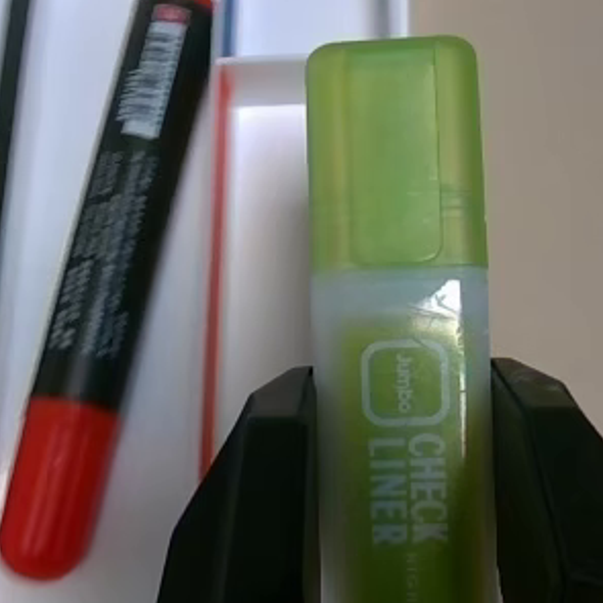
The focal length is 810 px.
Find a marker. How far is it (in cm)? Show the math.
Pixel: (107, 370)
Opposite edges: (65, 269), (150, 290)
Span in pixels = sqrt((150 - 65)**2 + (290 - 269)**2) = 88 px
Real span ~ 1.6 cm
Depth = focal length * real span / span in pixels = 810 * 1.6 / 88 = 14.7 cm
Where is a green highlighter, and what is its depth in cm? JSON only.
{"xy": [395, 219], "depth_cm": 11.1}
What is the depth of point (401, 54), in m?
0.113
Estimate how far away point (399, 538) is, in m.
0.106
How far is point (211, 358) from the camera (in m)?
0.158
